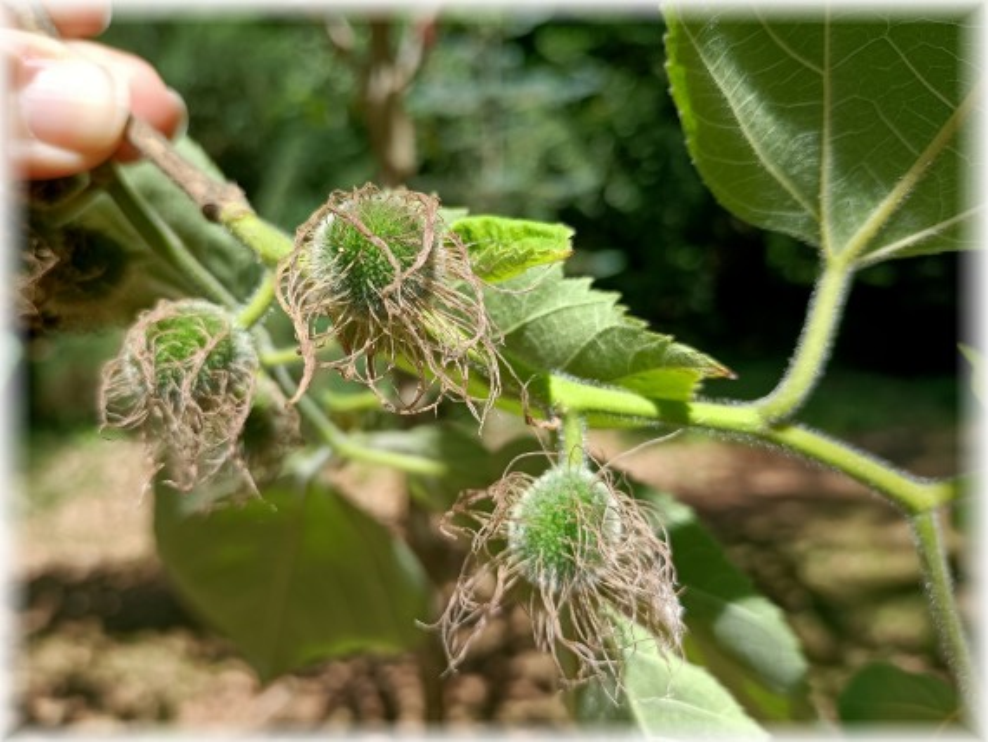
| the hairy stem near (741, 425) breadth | 0.3 centimeters |
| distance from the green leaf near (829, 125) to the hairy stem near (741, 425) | 4.2 centimeters |
